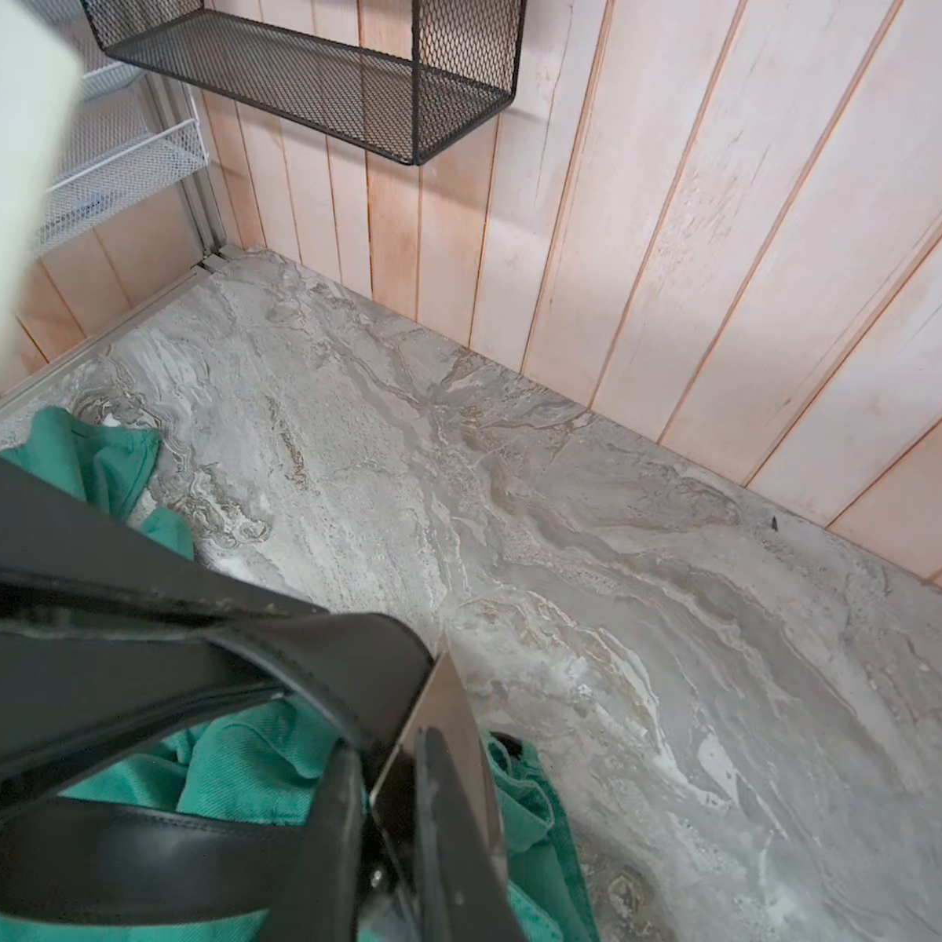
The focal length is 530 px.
what sideways move puts the gripper in line with the shiny buckle at 435,733 (cm)? Use a full sentence.
Seen from the wrist camera, the shiny buckle at 435,733 is offset from the fingertips by 0.7 centimetres to the right.
The shiny buckle at 435,733 relative to the end effector axis, up/down, as seen from the wrist camera (cm)? Use a full sentence.
Seen from the wrist camera, the shiny buckle at 435,733 sits off the gripper axis vertically, at 0.9 centimetres up.
Along the viewing direction, how far away is the shiny buckle at 435,733 (cm)? Use a full sentence.
Looking through the camera, the shiny buckle at 435,733 is about 9.0 centimetres away.
